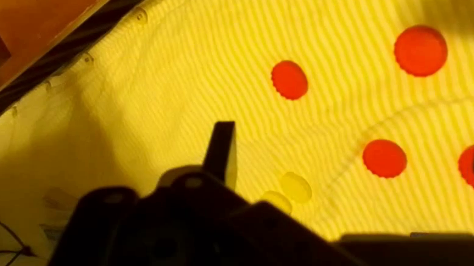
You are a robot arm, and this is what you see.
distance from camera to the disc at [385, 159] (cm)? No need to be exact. 33 centimetres.
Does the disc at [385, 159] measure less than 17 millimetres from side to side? No.
